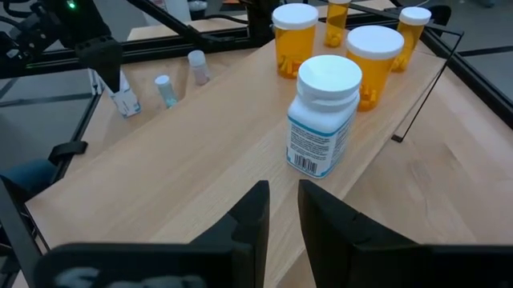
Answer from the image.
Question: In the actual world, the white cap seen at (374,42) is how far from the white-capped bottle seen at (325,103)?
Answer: 95 mm.

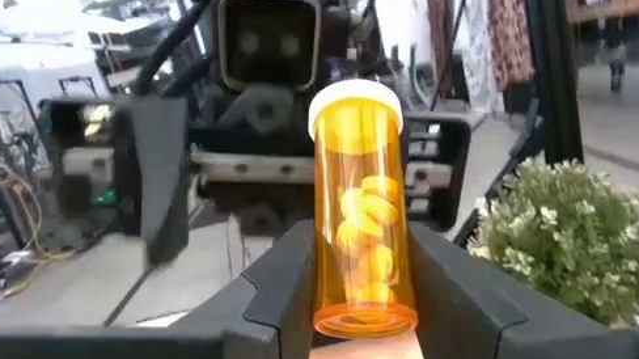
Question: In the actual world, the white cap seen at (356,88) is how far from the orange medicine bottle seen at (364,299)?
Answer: 55 mm.

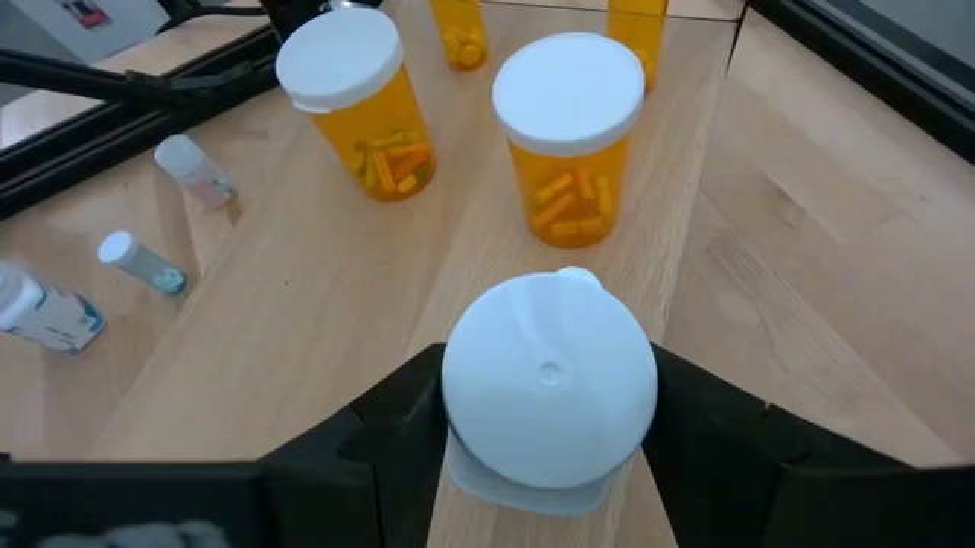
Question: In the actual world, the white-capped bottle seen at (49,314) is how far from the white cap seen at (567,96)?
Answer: 418 mm.

